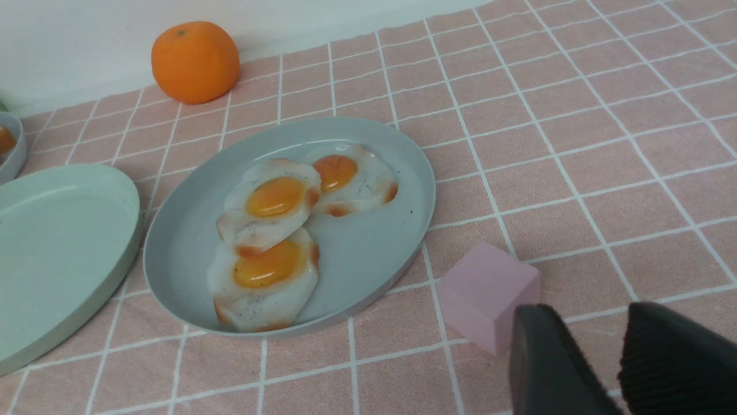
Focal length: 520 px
(1) How far from the camera would you say the pink block near [487, 294] is, in centimetres? Reply in plain English.
Solution: I'd say 22.2 centimetres.
(2) is point [194, 290] closer than 20 centimetres to the camera
True or false?
Solution: false
(3) Can you tell me which is farther away, point [653, 385] or point [16, 376]? Reply in plain English.
Solution: Point [16, 376] lies farther out.
(4) Say the depth of the egg plate near [369, 241]. (Unit: centimetres) Reply in plain English.
Solution: Around 31.0 centimetres.
(5) how far away is point [97, 250] from the camera in this shot
(Unit: centimetres) Reply in plain English.
Solution: It's roughly 35.8 centimetres from the lens.
(6) Depth to point [714, 297], please. (Unit: centimetres) Reply in plain English.
Solution: Around 24.0 centimetres.
